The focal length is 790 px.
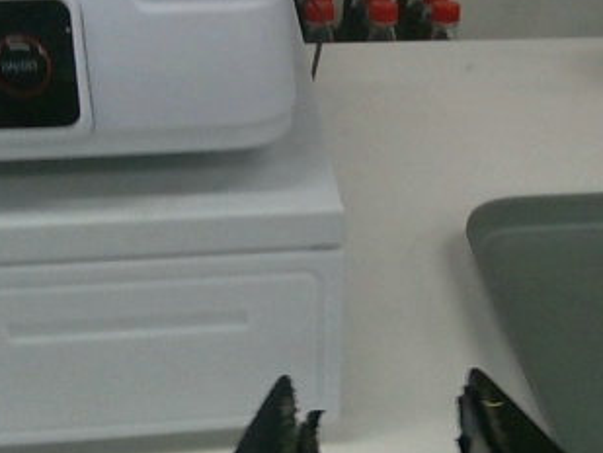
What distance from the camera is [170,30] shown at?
0.227 m

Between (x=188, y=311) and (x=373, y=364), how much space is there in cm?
11.5

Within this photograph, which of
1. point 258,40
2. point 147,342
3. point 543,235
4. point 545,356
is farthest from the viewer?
point 543,235

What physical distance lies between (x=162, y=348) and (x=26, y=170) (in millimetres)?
77

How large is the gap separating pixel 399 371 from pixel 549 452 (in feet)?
0.879

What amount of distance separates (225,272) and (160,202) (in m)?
0.031

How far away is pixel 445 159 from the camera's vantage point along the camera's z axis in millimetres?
517

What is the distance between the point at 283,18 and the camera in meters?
0.240

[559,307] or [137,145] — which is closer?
[137,145]

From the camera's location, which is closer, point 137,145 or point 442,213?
point 137,145

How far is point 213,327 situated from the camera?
272 mm

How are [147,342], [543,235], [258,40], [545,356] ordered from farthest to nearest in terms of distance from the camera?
1. [543,235]
2. [545,356]
3. [147,342]
4. [258,40]

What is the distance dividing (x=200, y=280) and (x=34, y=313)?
0.056 meters

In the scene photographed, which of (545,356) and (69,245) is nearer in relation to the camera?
(69,245)

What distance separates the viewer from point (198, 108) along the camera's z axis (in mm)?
236

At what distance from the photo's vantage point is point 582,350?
0.354 meters

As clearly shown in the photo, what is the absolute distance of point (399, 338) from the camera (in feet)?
1.200

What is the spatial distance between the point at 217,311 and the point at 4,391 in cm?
8.2

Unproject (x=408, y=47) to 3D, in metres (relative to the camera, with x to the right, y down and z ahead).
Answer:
(0.095, -0.161, 0.699)

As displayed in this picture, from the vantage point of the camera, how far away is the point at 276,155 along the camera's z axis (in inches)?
10.97

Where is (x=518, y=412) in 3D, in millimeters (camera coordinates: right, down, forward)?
(24, 21, 87)

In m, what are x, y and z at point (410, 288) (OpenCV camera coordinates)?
(0.055, 0.031, 0.398)

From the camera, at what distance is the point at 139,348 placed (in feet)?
0.895
